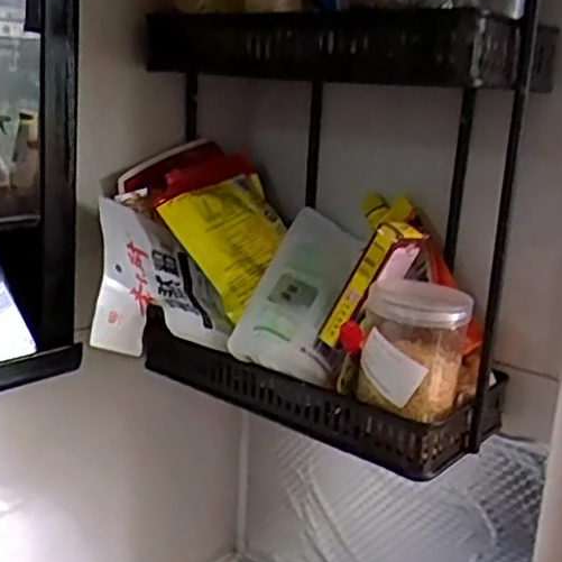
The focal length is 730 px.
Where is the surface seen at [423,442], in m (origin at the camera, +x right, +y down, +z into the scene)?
(0.121, 0.137, 0.616)

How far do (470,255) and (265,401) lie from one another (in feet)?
0.832

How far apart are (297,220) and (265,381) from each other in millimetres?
193

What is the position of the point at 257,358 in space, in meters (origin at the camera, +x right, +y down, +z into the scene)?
(-0.023, 0.075, 0.710)

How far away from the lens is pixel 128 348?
69.2 centimetres

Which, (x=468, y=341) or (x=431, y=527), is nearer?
(x=468, y=341)

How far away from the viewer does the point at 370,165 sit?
802 millimetres

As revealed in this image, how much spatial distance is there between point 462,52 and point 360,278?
0.232m

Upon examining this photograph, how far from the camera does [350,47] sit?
1.895 ft

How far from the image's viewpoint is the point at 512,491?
771mm

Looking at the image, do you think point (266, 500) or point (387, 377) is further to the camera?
point (266, 500)

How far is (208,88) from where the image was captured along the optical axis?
0.924 metres

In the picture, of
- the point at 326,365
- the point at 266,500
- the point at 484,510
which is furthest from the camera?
the point at 266,500

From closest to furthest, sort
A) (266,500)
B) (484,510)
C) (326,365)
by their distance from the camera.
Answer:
(326,365) → (484,510) → (266,500)

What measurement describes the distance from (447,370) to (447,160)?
0.738 feet

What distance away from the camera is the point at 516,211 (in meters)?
0.681

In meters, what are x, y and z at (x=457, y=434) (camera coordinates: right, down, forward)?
(0.160, 0.140, 0.659)

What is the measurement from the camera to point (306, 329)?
719mm

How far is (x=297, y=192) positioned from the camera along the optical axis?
2.876 ft

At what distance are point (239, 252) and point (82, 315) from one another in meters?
0.183

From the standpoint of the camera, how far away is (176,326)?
685mm

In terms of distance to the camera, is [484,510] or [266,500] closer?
[484,510]

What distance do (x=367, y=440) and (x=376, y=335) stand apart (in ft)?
0.314
